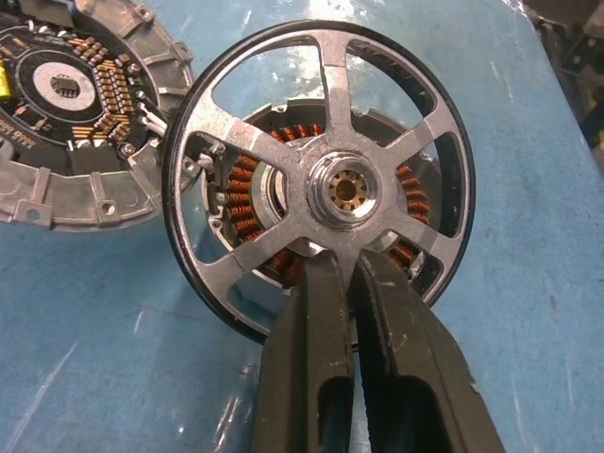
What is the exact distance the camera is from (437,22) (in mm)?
286

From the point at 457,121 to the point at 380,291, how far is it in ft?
0.18

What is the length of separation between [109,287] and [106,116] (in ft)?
0.20

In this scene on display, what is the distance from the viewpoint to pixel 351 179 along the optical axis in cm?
9.3

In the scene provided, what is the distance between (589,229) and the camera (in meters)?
0.18

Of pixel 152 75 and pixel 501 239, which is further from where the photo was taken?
pixel 501 239

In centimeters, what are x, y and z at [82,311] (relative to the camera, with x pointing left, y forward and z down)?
(7.6, 12.8, 2.9)

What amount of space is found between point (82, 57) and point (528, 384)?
193 mm

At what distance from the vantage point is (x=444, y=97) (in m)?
0.10

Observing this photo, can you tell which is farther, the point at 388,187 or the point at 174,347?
the point at 174,347

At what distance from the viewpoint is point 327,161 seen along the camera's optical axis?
9.0cm

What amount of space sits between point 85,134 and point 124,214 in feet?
0.10

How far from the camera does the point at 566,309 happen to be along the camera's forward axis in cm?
15.6

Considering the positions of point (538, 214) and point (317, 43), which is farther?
point (538, 214)

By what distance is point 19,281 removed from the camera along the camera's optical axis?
5.14 inches

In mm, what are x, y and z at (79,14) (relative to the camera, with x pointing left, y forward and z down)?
(73, 120, -71)

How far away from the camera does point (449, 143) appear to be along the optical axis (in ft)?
0.33

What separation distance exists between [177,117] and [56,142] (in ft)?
0.14

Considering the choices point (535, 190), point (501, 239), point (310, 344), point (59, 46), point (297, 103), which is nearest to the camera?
point (310, 344)

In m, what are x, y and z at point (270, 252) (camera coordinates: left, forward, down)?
(0.008, 0.090, 0.005)

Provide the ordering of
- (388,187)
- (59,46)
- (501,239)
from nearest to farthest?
(388,187) < (59,46) < (501,239)

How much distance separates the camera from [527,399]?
0.435ft

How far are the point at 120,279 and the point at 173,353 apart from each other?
3.5 cm
